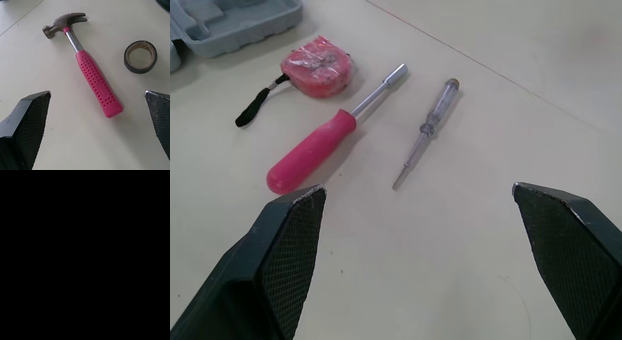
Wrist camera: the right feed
- which of the tape measure at pixel (x=317, y=66) and the point at (x=337, y=185) does the camera see from farther away
- The tape measure at pixel (x=317, y=66).
- What's the depth of the tester at pixel (x=428, y=128) in this frame? A rough figure will do.
- 24 centimetres.
- please estimate depth for the driver at pixel (x=322, y=145)
A rough figure will do.
- 21 centimetres.
- From where the camera sits, does the point at (x=277, y=211) lie nearer than the point at (x=389, y=184)? True or false?
- True.
- What is the depth value of the point at (x=213, y=34)? A rough figure will do.
- 27 centimetres.
- Estimate depth: the point at (x=204, y=72). A rough figure will do.
- 25 centimetres.
- What distance is the point at (x=315, y=17) from the camera at? A rough figure will do.
- 30 centimetres.
